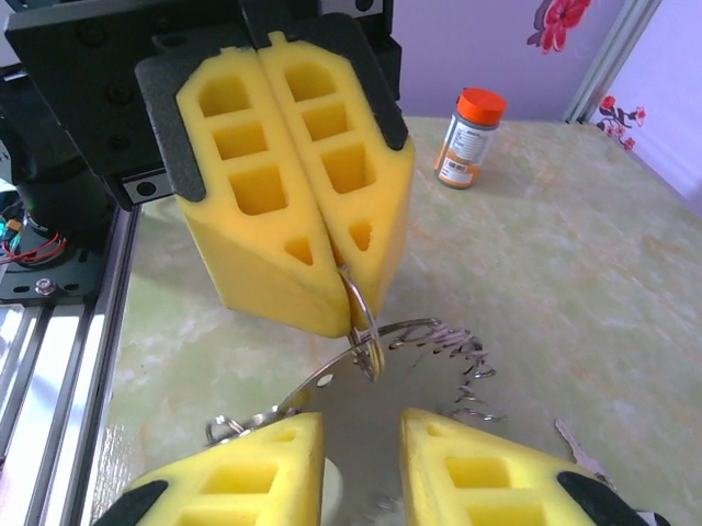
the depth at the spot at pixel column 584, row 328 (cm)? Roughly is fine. 41 cm
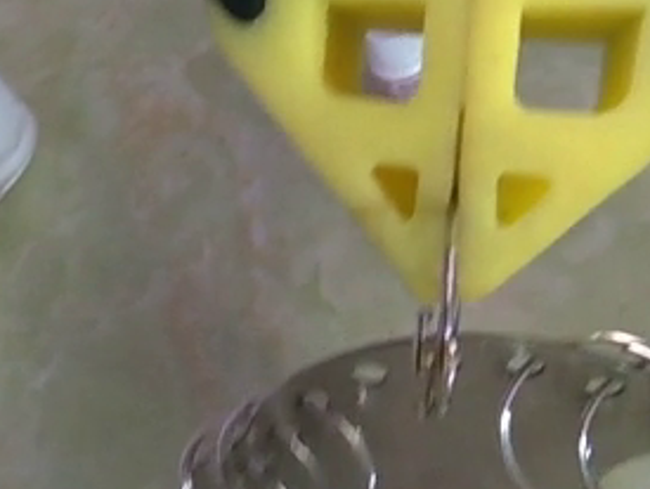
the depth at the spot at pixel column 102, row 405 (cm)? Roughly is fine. 37 cm
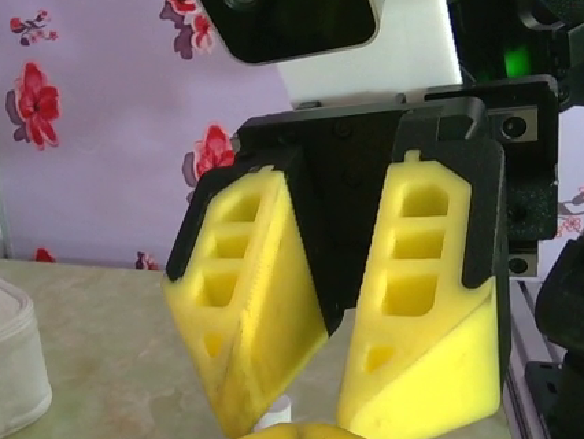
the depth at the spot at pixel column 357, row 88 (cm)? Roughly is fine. 16 cm
